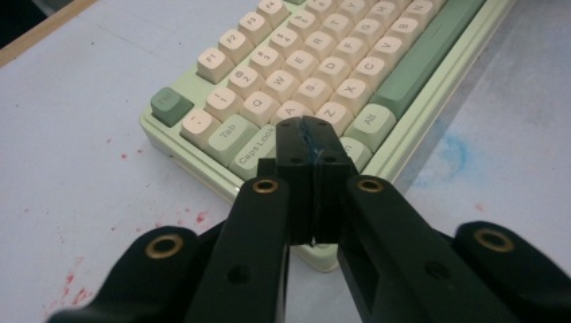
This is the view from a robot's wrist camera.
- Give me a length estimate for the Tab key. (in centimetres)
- I'd say 2.5 centimetres.
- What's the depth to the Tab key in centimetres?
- I'd say 15.2 centimetres.
